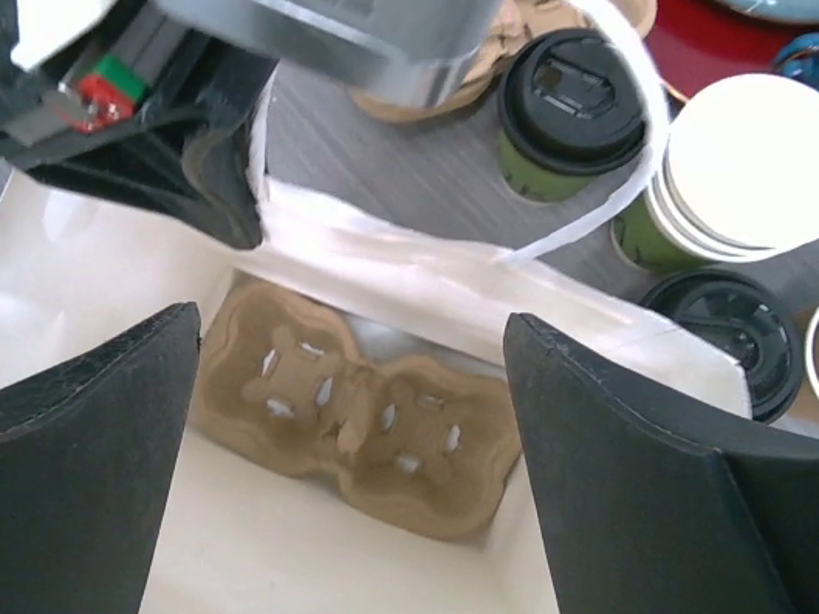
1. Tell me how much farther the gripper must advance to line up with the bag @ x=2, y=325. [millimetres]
21
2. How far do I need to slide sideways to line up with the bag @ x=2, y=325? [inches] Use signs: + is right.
-4.3
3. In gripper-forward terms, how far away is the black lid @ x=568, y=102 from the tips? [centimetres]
19.6
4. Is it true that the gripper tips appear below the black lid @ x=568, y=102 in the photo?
yes
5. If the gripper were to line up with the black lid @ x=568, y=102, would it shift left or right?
right
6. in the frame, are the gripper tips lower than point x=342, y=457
no
